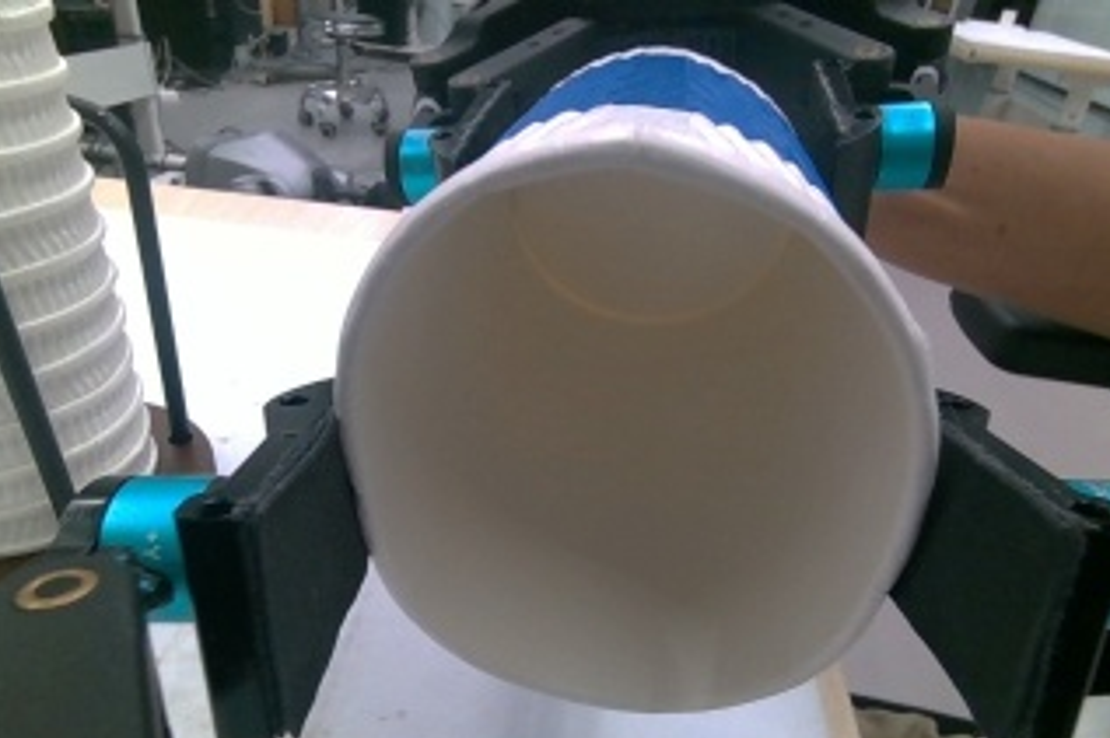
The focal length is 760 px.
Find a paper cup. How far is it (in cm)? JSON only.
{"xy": [698, 505], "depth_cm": 11.5}
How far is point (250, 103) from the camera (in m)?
3.188
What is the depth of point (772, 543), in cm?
10.2
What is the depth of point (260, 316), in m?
0.401
